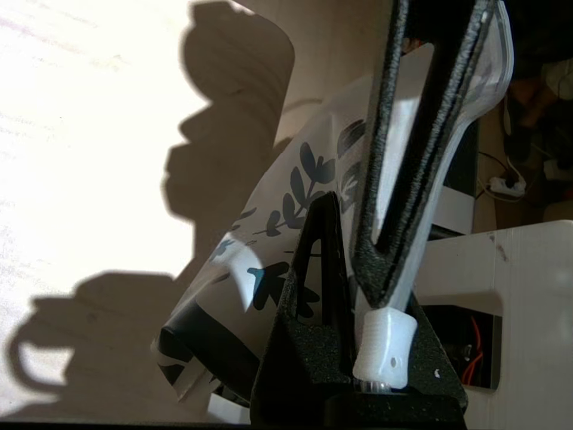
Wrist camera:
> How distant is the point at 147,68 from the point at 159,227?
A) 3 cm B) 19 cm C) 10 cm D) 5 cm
C
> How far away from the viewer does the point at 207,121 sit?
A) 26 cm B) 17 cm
A
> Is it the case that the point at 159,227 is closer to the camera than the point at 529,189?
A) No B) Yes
B
